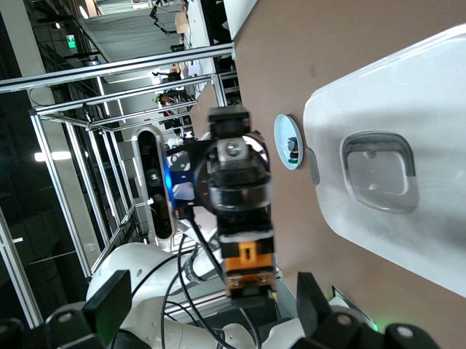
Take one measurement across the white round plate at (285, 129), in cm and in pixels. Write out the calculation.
Physical span: about 18.0 cm
Edge pixels: (282, 114), (295, 168)
Span in pixels = sqrt((295 - 282)^2 + (168 - 114)^2) = 56 px
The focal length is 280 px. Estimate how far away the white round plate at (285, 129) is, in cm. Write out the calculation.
Distance from the camera = focal length * physical span / span in pixels = 280 * 18.0 / 56 = 90.0 cm
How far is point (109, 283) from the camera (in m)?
0.13
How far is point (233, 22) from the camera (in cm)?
118.1
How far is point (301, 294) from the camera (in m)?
0.14
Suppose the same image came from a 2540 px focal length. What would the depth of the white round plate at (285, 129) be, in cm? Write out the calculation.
Distance from the camera = focal length * physical span / span in pixels = 2540 * 18.0 / 56 = 816.4 cm
